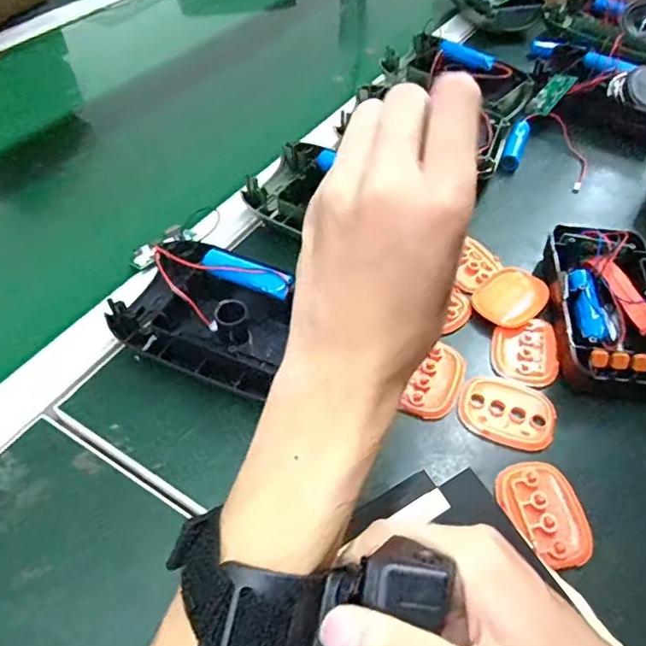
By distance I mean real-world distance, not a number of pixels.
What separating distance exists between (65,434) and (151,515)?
0.08 m

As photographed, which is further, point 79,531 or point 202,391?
point 202,391

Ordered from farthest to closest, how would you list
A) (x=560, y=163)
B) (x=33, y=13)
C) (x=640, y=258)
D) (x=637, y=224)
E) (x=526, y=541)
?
(x=33, y=13)
(x=560, y=163)
(x=637, y=224)
(x=640, y=258)
(x=526, y=541)

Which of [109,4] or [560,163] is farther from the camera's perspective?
[109,4]

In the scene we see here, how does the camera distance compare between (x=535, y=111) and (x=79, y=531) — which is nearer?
(x=79, y=531)

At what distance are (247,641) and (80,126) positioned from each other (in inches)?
34.41

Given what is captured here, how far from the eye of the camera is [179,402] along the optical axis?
38.3cm

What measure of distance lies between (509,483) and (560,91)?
436 millimetres

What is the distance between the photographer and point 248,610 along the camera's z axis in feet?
0.64

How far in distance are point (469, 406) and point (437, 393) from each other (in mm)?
23

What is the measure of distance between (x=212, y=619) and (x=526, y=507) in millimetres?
205

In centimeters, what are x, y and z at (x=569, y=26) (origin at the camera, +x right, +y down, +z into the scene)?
(32.7, -39.3, 71.2)

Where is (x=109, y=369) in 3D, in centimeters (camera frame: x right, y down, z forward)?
(-14.9, 3.3, 40.8)

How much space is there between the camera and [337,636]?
0.638ft

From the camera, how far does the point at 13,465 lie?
1.172ft

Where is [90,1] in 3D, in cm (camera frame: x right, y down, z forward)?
(-31.0, -43.1, 76.4)

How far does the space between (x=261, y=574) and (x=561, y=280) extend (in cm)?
31.0

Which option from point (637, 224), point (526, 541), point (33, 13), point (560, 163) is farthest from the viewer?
point (33, 13)

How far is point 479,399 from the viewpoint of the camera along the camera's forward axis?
37.6 centimetres

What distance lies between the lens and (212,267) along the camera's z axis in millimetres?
405

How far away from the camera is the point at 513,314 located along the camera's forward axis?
0.42 m

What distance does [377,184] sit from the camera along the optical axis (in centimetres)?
20.1

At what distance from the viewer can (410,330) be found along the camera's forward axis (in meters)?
0.21
